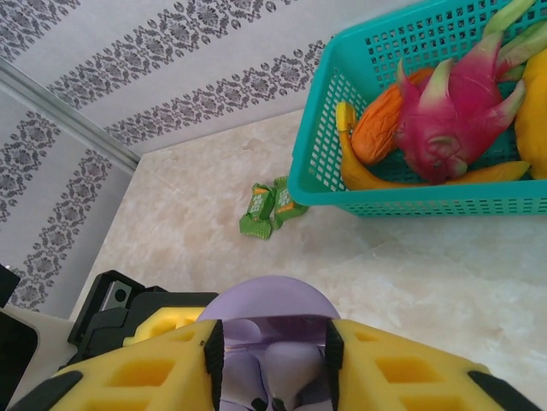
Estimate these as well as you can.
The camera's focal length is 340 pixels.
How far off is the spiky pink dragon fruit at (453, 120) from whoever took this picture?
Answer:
It's about 30.9 cm away.
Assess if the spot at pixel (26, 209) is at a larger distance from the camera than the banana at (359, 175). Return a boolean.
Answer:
True
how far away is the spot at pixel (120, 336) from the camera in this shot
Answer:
The depth is 14.3 cm.
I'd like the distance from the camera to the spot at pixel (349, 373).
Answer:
Looks like 7.5 cm.
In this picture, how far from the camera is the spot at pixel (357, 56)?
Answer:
That's 45.1 cm.
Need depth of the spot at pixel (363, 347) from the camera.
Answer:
Roughly 7.3 cm from the viewpoint.
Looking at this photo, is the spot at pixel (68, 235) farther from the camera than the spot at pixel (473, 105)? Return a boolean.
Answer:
True
